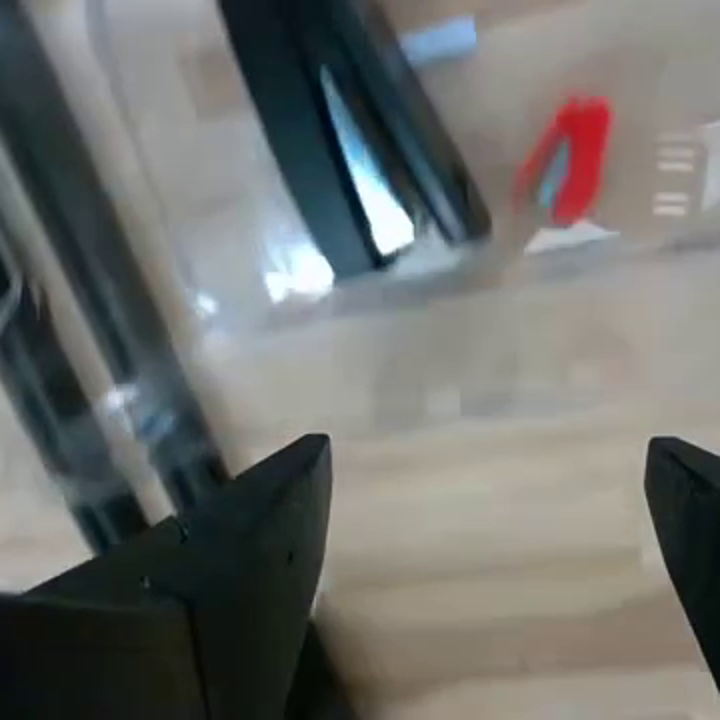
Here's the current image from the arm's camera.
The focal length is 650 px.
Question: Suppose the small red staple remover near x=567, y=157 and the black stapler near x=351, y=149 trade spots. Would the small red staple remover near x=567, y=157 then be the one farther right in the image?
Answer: no

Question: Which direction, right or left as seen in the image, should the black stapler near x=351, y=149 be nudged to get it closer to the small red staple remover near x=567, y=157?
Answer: right

